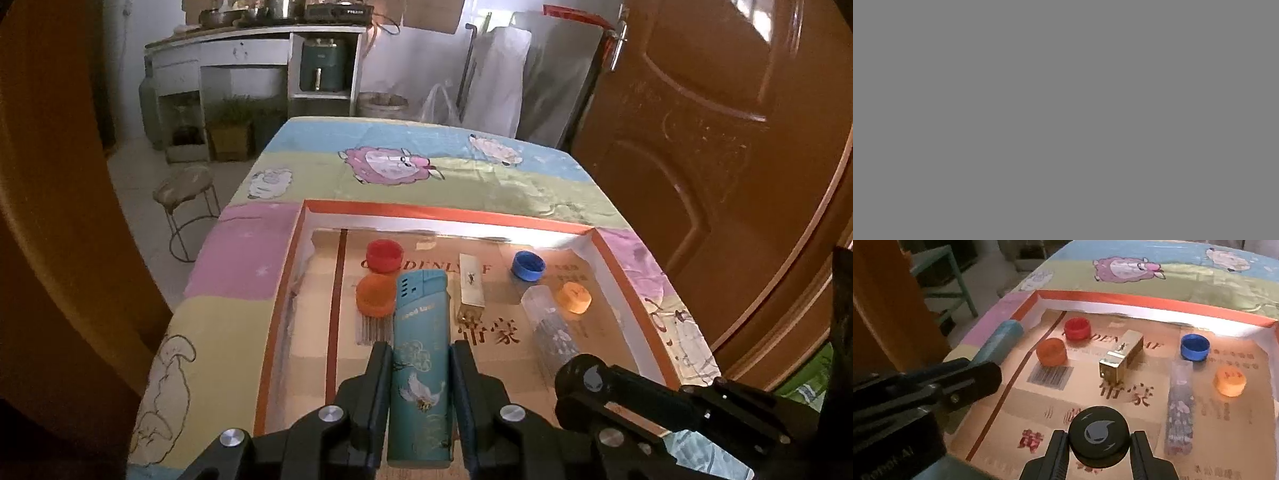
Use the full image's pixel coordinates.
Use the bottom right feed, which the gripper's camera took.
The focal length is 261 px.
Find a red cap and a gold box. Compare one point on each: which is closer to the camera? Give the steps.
Red cap: pixel (1075, 328), depth ≈ 28.8 cm
Gold box: pixel (1121, 356), depth ≈ 23.2 cm
Compare the depths: 23.2 < 28.8
Closer to the camera: gold box
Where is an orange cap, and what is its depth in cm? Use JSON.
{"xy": [1052, 352], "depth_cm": 25.4}
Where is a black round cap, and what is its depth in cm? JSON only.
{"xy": [1099, 436], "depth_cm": 11.9}
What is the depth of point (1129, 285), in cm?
37.0
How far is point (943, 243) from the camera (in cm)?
200.5
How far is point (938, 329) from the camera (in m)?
0.299
